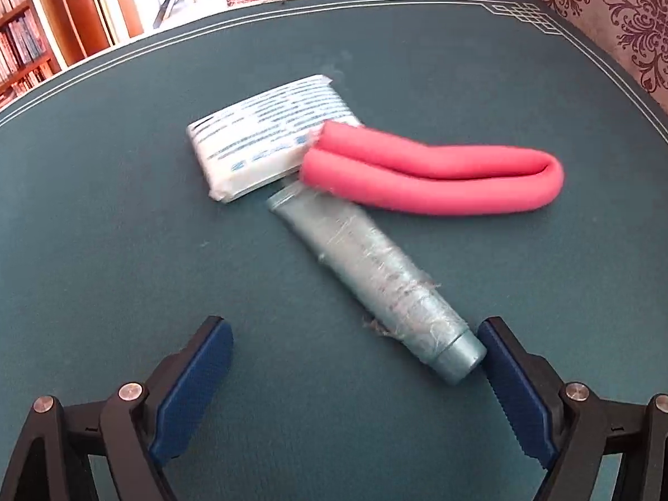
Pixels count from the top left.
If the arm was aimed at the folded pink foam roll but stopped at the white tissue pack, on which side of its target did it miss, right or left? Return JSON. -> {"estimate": "left"}
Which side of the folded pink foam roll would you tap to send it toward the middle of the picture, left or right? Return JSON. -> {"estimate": "right"}
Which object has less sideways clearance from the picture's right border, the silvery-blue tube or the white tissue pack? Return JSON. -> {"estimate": "the silvery-blue tube"}
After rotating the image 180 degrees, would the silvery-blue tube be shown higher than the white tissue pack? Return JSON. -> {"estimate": "yes"}
